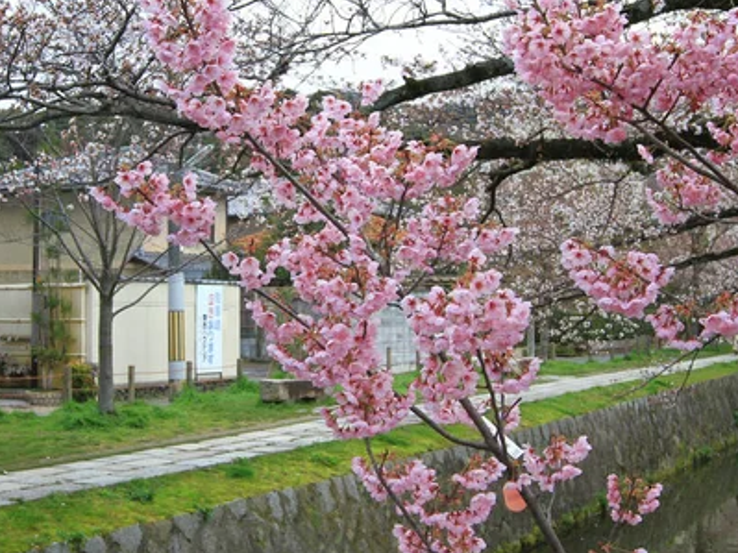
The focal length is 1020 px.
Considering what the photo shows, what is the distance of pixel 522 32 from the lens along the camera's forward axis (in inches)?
144

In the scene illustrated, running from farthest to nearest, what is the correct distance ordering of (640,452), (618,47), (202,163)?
1. (640,452)
2. (202,163)
3. (618,47)

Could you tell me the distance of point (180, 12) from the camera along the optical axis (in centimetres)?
367

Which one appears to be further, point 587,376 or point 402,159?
point 587,376

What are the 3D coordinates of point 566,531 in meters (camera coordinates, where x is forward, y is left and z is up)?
(12.89, -2.47, -3.20)

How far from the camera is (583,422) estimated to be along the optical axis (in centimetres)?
1511

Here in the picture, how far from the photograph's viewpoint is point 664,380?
18580mm

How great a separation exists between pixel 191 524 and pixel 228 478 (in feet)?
4.03

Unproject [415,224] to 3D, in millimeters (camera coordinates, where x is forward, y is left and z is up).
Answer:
(3970, -179, 202)

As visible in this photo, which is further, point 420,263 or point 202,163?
point 202,163

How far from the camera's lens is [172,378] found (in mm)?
15301

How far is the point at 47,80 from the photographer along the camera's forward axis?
695 centimetres

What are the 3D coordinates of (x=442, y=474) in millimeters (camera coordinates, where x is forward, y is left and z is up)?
(11155, -804, -2160)

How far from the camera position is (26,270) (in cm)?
2117

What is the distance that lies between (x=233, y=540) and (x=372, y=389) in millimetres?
4641

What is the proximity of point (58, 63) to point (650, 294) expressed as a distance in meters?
4.79

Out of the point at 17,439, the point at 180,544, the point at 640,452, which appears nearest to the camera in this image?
the point at 180,544

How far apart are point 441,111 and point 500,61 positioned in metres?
3.99

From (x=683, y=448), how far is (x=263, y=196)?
29.5 feet

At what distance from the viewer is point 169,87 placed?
399 cm

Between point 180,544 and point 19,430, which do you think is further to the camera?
point 19,430

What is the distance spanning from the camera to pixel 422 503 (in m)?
4.39

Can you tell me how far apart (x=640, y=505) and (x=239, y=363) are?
1476 centimetres
